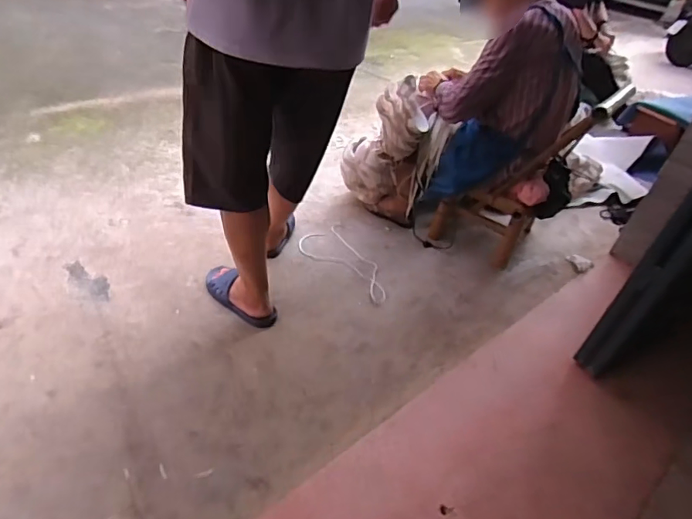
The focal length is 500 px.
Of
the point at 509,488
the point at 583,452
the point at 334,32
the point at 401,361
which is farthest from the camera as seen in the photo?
the point at 401,361

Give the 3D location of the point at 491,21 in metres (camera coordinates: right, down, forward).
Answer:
(0.450, -0.736, 1.549)

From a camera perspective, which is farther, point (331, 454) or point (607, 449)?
point (607, 449)

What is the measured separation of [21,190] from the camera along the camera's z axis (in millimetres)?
1826

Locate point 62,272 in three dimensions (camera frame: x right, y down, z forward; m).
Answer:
(-0.836, 0.038, 1.481)

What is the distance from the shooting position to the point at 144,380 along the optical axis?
3.927ft

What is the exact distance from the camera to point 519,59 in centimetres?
146.5

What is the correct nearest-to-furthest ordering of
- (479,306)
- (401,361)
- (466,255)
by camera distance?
(401,361) → (479,306) → (466,255)

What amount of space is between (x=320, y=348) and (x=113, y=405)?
20.41 inches

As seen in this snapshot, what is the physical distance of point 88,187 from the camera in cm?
190.2

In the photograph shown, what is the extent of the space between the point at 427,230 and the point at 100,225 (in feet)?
3.83

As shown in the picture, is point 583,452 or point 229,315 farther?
point 229,315

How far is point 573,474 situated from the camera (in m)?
1.18

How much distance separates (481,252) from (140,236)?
1.20 m

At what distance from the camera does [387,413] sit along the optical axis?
120.9cm

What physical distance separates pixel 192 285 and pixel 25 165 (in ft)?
3.35

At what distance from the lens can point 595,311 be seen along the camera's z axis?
1618 mm

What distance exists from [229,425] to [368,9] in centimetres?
94.0

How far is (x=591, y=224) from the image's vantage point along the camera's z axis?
2174mm

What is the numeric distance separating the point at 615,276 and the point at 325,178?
1189 millimetres

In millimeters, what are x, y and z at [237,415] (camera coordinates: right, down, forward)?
(-247, 356, 1142)

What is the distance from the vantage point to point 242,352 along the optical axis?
1321 millimetres

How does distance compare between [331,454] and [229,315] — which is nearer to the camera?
[331,454]
